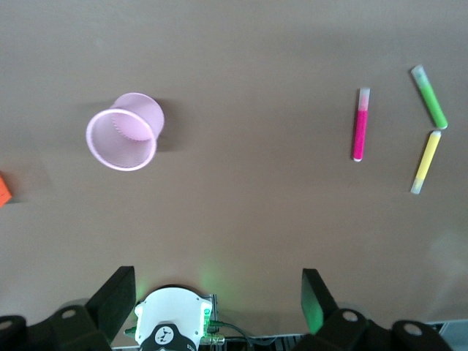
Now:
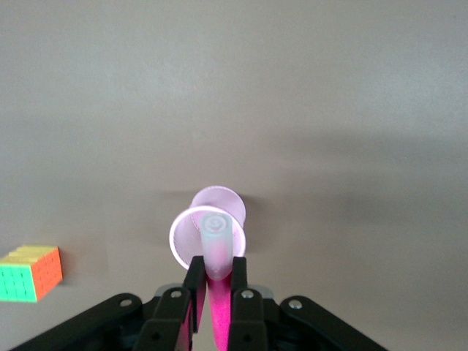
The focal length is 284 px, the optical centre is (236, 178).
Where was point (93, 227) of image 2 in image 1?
[25, 145]
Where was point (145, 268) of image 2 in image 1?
[86, 177]
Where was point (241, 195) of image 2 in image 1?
[157, 99]
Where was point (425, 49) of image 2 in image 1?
out of view
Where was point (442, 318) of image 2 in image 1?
[338, 185]
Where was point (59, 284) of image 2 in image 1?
[9, 202]
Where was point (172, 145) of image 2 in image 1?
[78, 55]
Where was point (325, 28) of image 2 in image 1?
out of view
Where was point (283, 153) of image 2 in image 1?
[186, 53]
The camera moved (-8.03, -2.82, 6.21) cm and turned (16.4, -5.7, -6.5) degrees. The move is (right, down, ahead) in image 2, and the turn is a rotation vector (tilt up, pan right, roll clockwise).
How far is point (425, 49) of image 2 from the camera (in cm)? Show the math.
In image 1: out of view, so can't triangulate
Depth by eye ≈ 35.2 cm
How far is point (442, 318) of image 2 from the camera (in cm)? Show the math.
In image 1: (338, 185)
Lens distortion: small
Corrected for the turn = (338, 185) rotated by (-16.4, 5.7, 6.5) degrees = (372, 286)
Shift in x = 372 - 442 = -70 px
Pixels from centre = 372 - 236 = 136 px
Depth = (focal length · move right - pixels from centre · move ahead) / shift = (284 · (-8.03) - 136 · 6.21) / (-70) = (-2280.52 - 844.56) / (-70) = -3125.08 / (-70) = 44.6 cm
